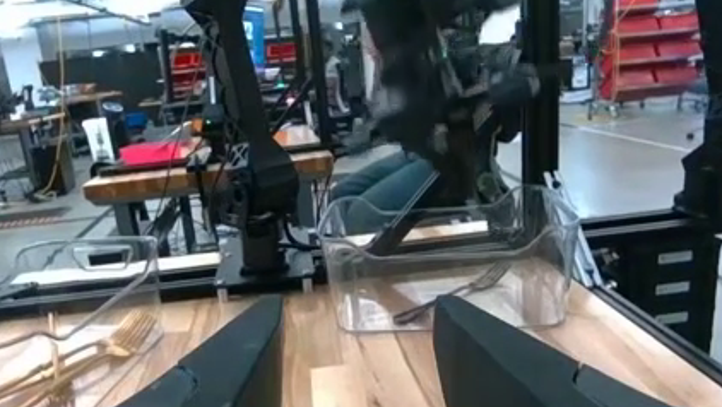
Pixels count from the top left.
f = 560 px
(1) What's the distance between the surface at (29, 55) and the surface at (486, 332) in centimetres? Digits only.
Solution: 557.0
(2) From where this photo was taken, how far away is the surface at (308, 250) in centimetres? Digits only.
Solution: 75.9
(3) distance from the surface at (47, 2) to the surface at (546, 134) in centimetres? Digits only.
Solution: 499.2
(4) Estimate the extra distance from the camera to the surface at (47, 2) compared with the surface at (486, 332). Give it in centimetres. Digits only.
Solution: 438.9
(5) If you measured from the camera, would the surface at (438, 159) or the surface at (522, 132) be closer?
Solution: surface at (438, 159)
